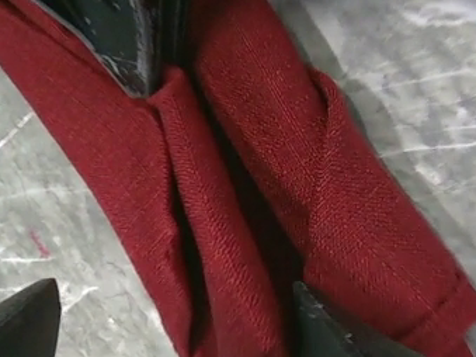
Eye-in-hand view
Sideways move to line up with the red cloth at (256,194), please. 1.0 inches right.
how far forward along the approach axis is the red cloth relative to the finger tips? 1.4 inches.
